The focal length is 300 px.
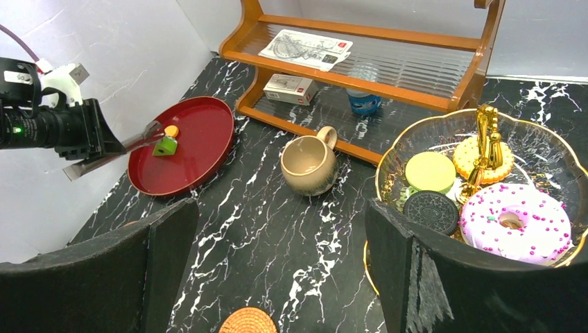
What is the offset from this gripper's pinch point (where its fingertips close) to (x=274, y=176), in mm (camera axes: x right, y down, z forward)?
(-33, -3, 482)

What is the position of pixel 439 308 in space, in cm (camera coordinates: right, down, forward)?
(3.6, 3.5, 7.5)

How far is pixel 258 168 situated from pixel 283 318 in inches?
11.95

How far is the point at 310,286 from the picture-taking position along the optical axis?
1.606ft

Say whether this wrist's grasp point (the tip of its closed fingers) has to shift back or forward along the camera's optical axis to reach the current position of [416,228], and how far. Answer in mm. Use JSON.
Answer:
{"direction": "back", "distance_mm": 47}

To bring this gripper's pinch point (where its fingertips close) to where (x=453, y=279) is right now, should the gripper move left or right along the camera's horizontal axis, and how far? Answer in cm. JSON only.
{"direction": "right", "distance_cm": 4.4}

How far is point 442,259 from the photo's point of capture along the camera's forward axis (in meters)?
0.074

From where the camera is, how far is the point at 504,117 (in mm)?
272

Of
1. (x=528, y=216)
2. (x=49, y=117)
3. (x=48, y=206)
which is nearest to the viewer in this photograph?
(x=528, y=216)

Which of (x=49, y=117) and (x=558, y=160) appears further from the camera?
(x=49, y=117)

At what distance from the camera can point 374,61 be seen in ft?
1.642

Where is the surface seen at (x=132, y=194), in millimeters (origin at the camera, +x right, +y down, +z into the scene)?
(-401, 61, 739)

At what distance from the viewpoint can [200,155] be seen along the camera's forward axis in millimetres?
732

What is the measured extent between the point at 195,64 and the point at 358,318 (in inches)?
33.53

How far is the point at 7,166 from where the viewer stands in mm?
627

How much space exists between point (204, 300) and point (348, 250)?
272mm

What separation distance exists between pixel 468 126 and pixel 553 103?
1.269ft

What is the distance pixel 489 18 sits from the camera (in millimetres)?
379

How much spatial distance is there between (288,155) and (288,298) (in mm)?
244

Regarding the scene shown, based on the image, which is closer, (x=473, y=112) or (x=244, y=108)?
(x=473, y=112)

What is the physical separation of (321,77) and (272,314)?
1.317ft

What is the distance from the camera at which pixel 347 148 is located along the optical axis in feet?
1.896

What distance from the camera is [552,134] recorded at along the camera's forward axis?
0.805ft

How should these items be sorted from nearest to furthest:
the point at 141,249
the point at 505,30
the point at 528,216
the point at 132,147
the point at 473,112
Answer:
1. the point at 141,249
2. the point at 528,216
3. the point at 473,112
4. the point at 505,30
5. the point at 132,147

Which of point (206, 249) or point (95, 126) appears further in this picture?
point (206, 249)

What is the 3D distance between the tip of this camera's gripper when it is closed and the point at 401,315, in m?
0.073

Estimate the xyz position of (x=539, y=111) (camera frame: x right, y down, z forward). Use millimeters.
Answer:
(432, -103, 524)
